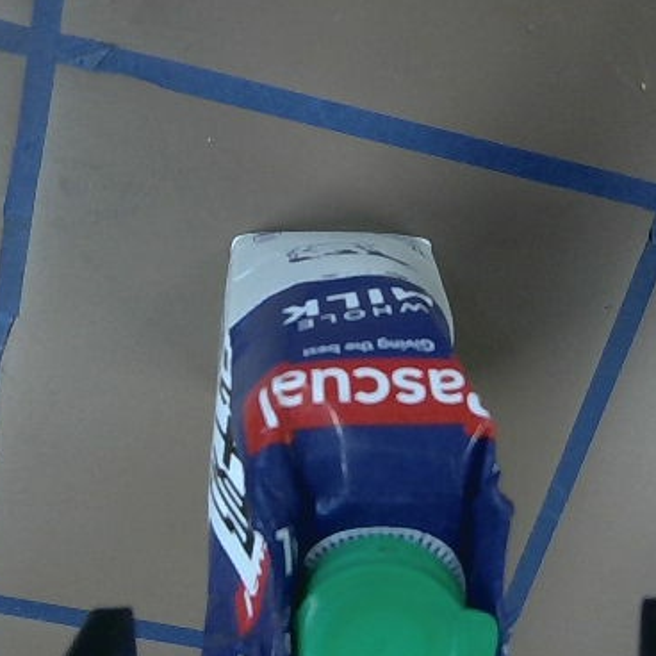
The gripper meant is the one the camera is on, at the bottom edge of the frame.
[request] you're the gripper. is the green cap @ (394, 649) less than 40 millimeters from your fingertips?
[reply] Yep
